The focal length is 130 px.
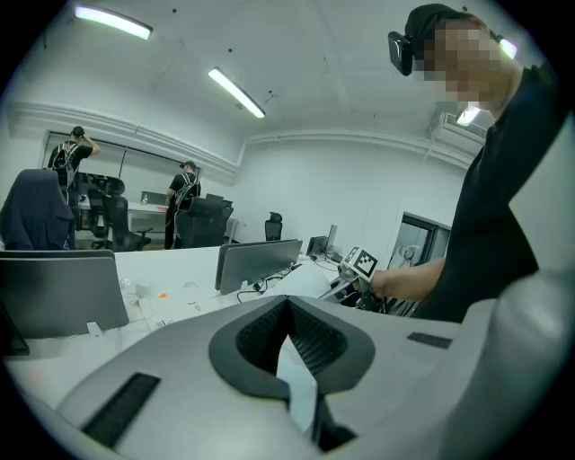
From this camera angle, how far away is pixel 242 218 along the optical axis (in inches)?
139.88

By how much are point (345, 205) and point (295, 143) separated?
188.4 cm

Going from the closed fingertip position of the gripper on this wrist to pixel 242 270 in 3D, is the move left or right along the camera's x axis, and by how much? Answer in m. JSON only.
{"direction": "left", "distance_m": 0.235}

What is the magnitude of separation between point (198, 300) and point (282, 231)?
2511 mm

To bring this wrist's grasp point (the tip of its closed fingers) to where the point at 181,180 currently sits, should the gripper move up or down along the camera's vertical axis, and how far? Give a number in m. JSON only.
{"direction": "up", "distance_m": 0.817}

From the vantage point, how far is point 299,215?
2.776m

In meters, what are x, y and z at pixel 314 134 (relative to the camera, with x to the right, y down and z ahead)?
(0.545, -1.905, 2.346)

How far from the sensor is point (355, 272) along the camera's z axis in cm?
30.4

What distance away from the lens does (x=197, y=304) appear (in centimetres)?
46.0

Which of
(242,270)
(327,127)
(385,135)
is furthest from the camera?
(327,127)

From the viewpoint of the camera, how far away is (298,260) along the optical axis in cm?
142.1

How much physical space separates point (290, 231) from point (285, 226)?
0.163 metres

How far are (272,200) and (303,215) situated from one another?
84.8 cm

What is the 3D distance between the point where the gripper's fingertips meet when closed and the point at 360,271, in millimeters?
257

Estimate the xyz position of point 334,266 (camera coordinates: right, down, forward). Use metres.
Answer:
(0.554, 0.431, 1.516)

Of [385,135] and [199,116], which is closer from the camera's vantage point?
[385,135]

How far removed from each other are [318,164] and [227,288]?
274.6 cm

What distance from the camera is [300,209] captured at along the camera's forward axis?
277.2 centimetres

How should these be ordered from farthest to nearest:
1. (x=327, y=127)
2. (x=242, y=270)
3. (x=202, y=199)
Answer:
(x=327, y=127)
(x=202, y=199)
(x=242, y=270)

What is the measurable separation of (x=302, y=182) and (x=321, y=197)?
0.531m

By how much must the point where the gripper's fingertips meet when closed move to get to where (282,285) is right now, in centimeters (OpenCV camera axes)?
(-2.2, 10.3, 25.4)

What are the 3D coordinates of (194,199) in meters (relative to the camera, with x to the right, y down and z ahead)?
(-0.840, -0.271, 1.072)

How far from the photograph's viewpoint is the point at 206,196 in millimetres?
2951

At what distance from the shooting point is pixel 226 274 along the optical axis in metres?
0.562

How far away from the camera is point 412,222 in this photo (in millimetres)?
1964

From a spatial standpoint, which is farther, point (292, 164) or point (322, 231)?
point (292, 164)

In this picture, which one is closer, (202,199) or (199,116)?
(202,199)
